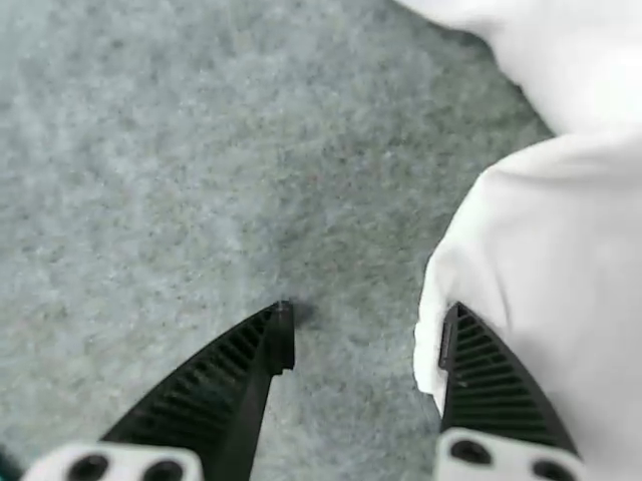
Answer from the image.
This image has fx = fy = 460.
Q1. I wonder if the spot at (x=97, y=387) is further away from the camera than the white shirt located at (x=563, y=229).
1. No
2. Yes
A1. 2

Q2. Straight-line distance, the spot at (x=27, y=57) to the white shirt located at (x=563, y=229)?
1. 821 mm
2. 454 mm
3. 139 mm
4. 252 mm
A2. 3

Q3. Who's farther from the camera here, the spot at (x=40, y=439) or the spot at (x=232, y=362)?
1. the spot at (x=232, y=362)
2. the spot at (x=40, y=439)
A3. 2

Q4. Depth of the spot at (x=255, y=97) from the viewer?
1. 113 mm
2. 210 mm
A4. 1

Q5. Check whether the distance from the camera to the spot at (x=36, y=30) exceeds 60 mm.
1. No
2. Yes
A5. 2

